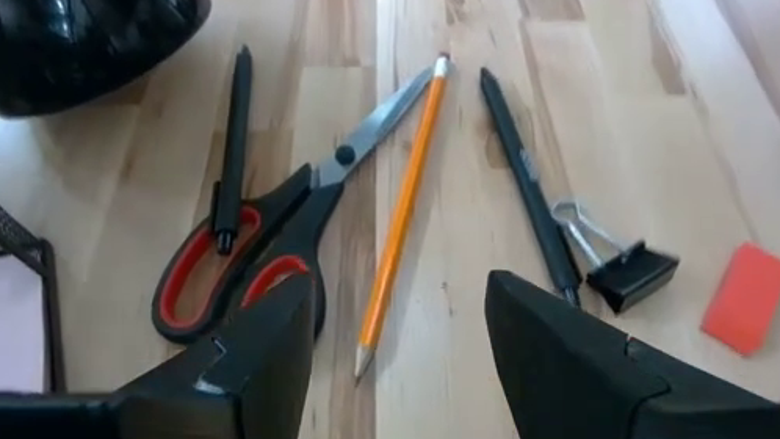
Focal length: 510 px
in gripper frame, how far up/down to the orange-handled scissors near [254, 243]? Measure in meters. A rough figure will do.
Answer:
0.04 meters down.
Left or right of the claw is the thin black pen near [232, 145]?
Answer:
Left.
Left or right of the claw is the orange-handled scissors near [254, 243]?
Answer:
Left.
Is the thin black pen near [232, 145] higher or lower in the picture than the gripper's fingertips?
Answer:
Higher.
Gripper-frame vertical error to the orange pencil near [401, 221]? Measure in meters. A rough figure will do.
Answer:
0.03 meters down.
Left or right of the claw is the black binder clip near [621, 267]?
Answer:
Right.
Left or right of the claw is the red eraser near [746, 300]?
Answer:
Right.
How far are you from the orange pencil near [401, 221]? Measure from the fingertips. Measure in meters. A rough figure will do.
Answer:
Roughly 0.13 meters.
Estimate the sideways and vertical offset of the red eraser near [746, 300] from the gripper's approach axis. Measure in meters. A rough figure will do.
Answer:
0.15 meters right, then 0.05 meters down.
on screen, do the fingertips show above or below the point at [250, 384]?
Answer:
Above.
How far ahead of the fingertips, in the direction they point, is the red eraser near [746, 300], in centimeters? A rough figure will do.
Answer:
Roughly 9 centimeters.
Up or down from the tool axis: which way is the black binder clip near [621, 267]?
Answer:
Down.
